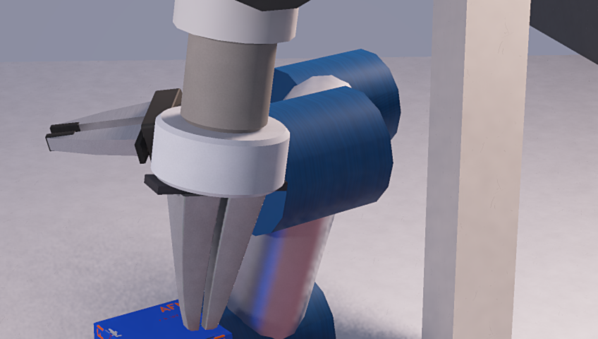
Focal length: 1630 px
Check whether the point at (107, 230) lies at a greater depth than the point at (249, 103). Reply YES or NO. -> YES
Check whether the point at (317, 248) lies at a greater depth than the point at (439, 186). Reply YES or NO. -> NO
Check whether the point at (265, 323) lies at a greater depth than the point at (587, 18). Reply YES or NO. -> NO
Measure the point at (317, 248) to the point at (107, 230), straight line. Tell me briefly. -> ~3.00 m
